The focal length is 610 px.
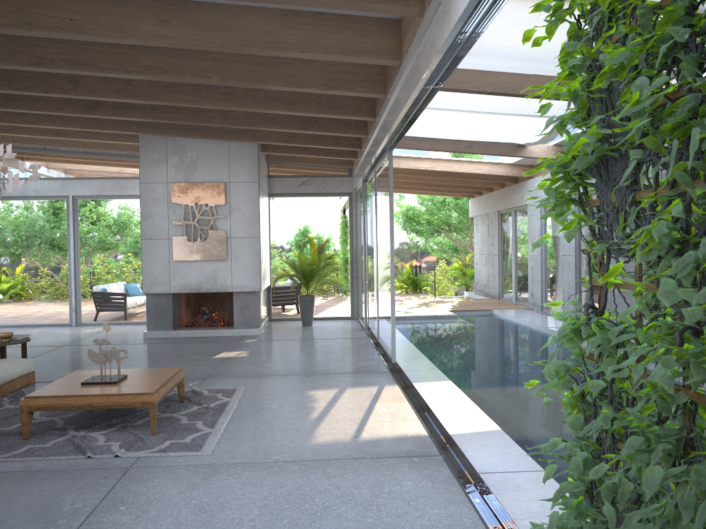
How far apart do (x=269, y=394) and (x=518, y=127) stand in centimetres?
632

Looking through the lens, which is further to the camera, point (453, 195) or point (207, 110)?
point (453, 195)

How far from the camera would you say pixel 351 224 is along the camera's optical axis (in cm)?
1289

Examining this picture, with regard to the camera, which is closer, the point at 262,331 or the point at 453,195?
the point at 262,331

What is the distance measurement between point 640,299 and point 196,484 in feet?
10.4

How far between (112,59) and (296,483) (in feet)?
16.1

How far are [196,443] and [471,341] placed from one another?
6.20m

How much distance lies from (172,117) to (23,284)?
6.14 meters

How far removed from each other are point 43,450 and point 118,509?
55.5 inches

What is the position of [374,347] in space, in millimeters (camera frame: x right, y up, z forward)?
(327, -1252, 9215)

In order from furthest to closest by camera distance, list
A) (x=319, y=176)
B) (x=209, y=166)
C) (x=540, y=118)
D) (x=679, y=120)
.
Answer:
(x=319, y=176)
(x=209, y=166)
(x=540, y=118)
(x=679, y=120)

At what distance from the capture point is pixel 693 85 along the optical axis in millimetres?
1106

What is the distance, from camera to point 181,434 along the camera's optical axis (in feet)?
15.9

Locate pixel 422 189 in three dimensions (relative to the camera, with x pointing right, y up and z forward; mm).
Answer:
(2161, 2310, 18878)

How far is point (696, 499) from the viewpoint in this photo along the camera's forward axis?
4.18 ft

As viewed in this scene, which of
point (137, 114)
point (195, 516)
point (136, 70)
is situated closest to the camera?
point (195, 516)

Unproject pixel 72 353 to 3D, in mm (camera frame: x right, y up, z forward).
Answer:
(-4155, -1321, 9043)

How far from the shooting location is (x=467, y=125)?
10.0 metres

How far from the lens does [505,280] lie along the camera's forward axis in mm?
16685

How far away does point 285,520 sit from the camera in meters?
3.31

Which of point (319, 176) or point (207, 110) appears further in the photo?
point (319, 176)

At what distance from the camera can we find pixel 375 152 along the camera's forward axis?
813 cm

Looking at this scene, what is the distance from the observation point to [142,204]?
10555 mm
